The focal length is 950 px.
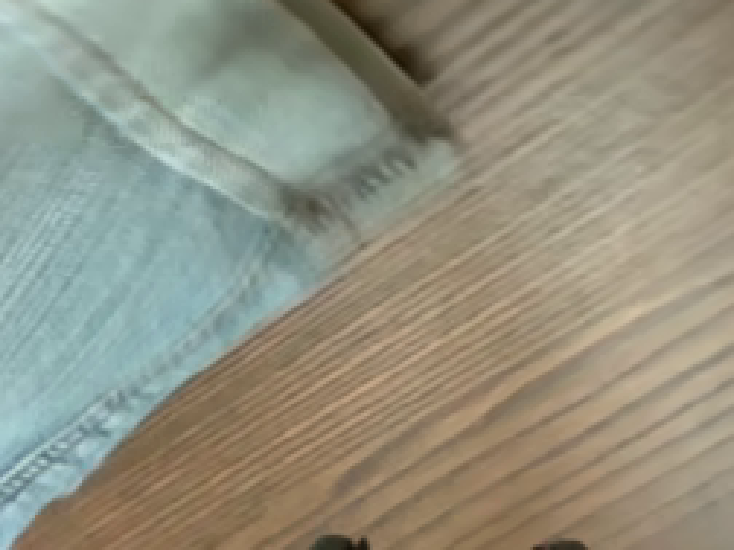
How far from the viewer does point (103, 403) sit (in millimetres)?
230

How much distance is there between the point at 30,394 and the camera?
8.93 inches

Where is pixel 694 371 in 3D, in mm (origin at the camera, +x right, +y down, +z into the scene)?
(82, 24, 230)

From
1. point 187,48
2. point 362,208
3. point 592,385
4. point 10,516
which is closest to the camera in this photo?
point 187,48

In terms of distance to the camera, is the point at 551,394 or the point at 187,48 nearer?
the point at 187,48

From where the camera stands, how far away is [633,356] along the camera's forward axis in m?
0.23

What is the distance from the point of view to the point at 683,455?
0.822 feet

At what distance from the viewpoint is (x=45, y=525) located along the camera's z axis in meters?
0.26

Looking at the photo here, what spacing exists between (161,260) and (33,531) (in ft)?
0.33

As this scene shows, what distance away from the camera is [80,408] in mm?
231

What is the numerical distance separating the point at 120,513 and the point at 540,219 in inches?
5.41

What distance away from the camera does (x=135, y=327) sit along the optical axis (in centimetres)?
21.5

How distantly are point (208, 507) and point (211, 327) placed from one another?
6.4cm

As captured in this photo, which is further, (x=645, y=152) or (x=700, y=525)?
(x=700, y=525)

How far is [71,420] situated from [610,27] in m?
0.15

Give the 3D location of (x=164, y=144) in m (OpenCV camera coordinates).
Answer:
(-0.039, -0.025, 0.186)

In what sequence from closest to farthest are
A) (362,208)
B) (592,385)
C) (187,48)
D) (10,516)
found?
(187,48) → (362,208) → (592,385) → (10,516)

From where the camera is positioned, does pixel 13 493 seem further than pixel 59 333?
Yes

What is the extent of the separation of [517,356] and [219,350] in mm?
69

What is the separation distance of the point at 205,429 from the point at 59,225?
0.218 feet

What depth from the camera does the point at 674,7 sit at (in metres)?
0.17

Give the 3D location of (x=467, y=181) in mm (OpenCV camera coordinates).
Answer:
(21, -19, 193)

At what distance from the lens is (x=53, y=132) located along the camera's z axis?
0.602ft
